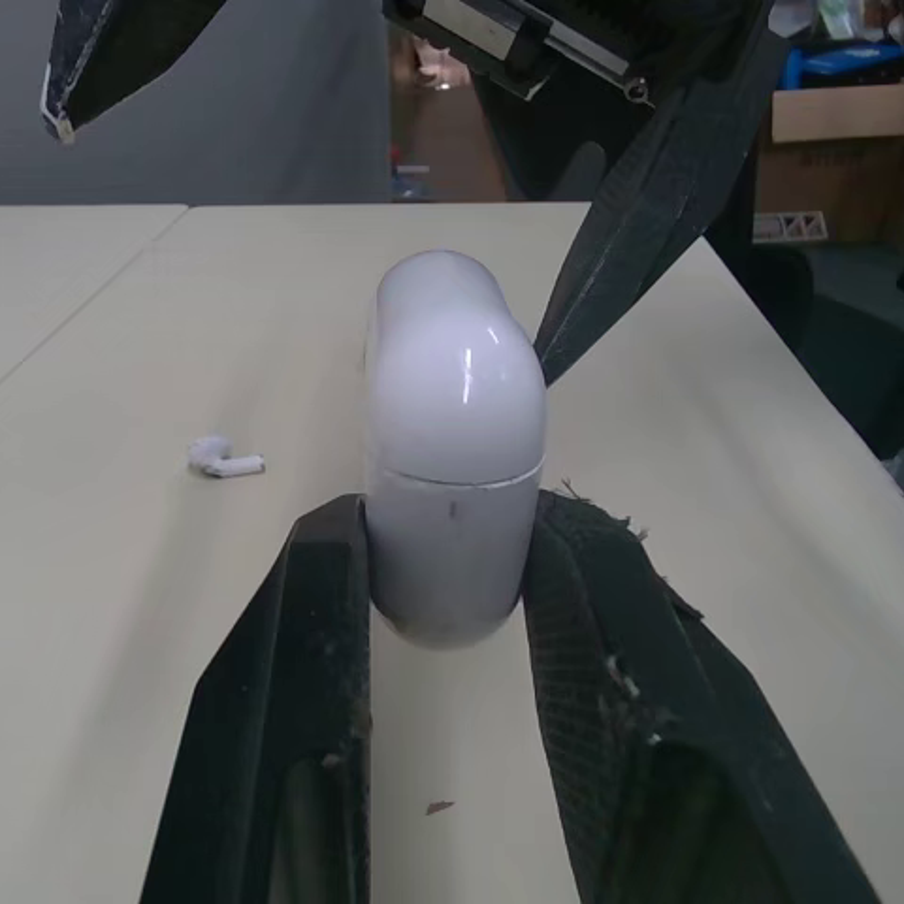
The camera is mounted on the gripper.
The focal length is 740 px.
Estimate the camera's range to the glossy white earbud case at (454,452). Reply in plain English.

The glossy white earbud case at (454,452) is at a depth of 0.075 meters.

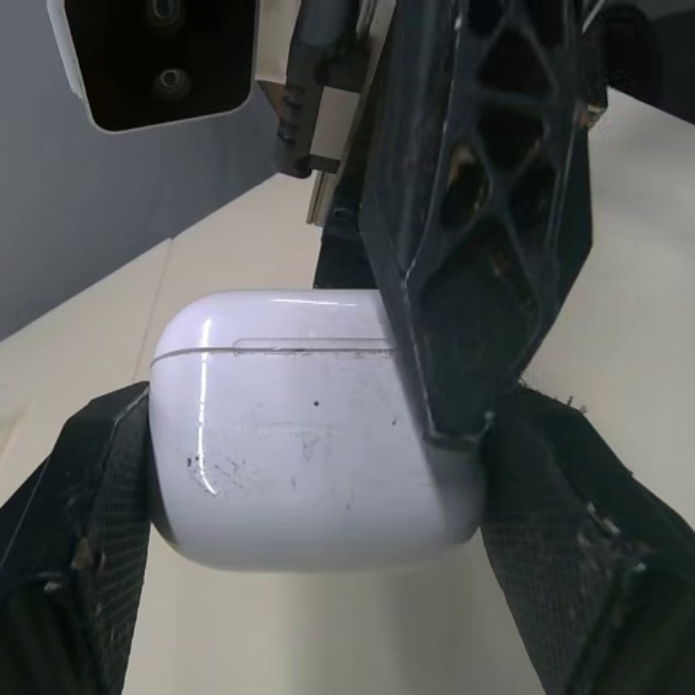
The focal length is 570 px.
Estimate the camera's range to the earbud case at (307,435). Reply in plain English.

The earbud case at (307,435) is at a depth of 0.078 meters.

